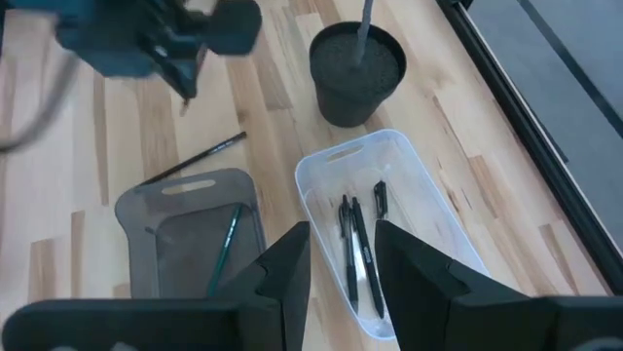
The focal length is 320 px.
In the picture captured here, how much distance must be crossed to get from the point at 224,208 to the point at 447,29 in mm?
485

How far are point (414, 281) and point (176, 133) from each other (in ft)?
1.407

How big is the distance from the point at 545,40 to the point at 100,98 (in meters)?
2.261

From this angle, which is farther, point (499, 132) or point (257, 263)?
point (499, 132)

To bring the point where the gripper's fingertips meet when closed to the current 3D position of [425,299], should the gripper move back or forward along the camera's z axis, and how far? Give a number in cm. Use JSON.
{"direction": "back", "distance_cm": 4.2}

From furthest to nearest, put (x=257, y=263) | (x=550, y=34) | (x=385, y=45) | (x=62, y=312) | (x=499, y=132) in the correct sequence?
(x=550, y=34), (x=499, y=132), (x=385, y=45), (x=257, y=263), (x=62, y=312)

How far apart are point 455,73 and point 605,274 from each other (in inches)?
13.54

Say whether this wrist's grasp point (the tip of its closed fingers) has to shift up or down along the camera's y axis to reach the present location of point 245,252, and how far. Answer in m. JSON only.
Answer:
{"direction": "down", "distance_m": 0.070}

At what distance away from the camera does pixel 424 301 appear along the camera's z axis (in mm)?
68

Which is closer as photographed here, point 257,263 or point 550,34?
point 257,263

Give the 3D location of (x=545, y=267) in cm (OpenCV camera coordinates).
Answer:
(29.6, 11.4, 39.6)

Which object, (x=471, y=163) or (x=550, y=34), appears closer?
(x=471, y=163)

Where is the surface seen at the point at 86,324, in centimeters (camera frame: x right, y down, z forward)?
(-2.6, 1.7, 3.6)

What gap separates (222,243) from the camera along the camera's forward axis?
378 mm

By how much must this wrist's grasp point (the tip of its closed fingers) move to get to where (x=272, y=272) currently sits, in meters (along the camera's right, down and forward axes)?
(-0.019, 0.002, -0.040)

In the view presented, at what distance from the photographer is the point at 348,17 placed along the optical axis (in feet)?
1.794

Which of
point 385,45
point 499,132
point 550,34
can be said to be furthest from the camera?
point 550,34

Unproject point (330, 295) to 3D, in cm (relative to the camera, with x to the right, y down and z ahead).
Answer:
(2.1, 13.7, 36.5)

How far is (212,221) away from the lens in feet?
1.273

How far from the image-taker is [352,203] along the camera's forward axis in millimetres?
408

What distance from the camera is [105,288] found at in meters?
0.352

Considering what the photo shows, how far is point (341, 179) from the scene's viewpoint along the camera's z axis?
41.8cm

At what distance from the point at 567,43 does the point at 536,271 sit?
207.1 centimetres

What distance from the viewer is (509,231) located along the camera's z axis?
41.2cm

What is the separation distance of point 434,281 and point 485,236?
401 mm

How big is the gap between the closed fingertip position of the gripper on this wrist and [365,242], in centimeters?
28.6

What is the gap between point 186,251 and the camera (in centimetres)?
37.3
